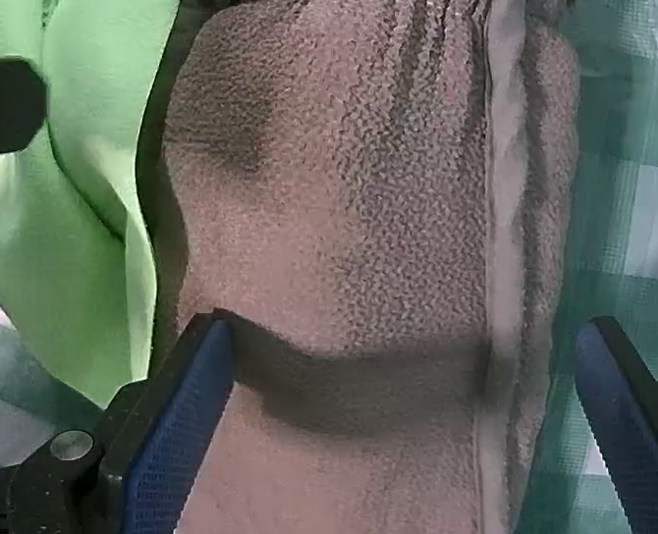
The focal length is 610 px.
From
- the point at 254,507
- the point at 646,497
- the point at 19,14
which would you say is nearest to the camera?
the point at 646,497

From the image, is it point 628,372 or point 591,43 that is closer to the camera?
point 628,372

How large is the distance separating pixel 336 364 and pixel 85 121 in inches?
2.78

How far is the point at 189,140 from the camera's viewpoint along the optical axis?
0.111 meters

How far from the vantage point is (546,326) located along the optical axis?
12.8cm

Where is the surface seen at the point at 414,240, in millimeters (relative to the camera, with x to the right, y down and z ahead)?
(15, -5, 108)

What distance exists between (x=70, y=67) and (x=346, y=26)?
0.067m

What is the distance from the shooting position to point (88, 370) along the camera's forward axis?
16.0 centimetres

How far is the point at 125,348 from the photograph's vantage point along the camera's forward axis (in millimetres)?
158

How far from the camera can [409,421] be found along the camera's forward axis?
0.127 metres

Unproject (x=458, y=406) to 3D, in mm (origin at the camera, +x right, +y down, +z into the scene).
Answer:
(27, 31, 128)

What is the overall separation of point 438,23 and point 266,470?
0.105 metres

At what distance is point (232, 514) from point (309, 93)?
112 millimetres

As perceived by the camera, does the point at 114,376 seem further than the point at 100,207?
Yes

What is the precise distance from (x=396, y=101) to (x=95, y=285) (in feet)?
0.311

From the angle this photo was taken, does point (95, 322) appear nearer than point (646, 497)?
No

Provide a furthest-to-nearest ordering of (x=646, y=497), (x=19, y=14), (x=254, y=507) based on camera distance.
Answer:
(x=254, y=507), (x=19, y=14), (x=646, y=497)

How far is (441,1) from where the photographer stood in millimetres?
93

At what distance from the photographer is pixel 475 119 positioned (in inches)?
4.04

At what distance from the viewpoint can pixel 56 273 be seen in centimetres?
14.5

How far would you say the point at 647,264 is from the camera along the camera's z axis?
0.147 metres

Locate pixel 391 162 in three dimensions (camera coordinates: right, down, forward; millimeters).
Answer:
(10, -18, 101)

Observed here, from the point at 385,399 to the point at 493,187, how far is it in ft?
0.158
